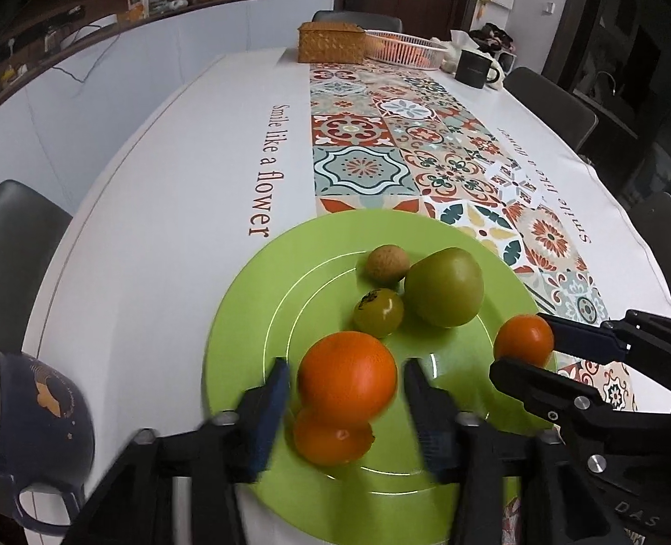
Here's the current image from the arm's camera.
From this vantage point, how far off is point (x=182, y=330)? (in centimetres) 17.1 centimetres.
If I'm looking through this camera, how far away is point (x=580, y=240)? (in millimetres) 257 millimetres.
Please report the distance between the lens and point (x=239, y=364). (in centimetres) 14.3 centimetres.
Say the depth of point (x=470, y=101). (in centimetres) 48.5 centimetres.
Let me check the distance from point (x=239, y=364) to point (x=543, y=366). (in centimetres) 15.8 centimetres.
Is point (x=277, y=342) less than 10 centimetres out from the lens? No.
